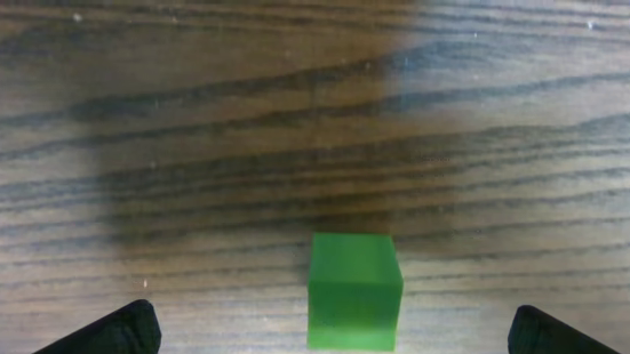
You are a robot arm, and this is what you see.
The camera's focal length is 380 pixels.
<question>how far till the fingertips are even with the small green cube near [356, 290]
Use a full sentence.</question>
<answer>In the pointing direction, the distance still to close between the jaws and the small green cube near [356, 290] is 6 millimeters.</answer>
